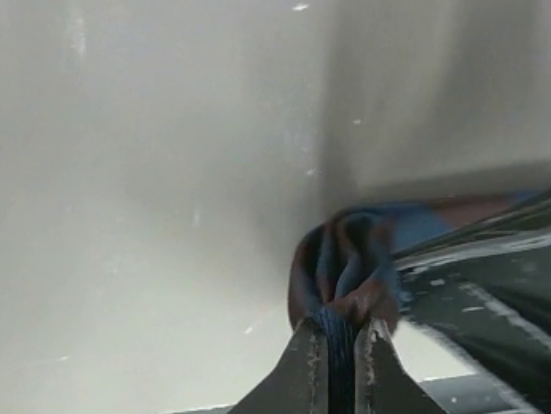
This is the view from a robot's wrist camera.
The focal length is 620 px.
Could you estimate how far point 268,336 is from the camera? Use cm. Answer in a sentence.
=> Looking through the camera, point 268,336 is about 22.7 cm away.
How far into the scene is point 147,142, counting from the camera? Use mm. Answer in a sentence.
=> Relative to the camera, point 147,142 sits at a depth of 194 mm.
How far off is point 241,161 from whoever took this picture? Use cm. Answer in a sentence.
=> From the lens, point 241,161 is about 20.2 cm away.
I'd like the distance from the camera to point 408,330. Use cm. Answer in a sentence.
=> The distance from the camera to point 408,330 is 24.1 cm.
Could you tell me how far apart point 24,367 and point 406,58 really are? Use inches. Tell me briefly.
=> Straight-line distance, point 24,367 to point 406,58: 6.3 in.
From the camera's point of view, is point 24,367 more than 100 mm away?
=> Yes
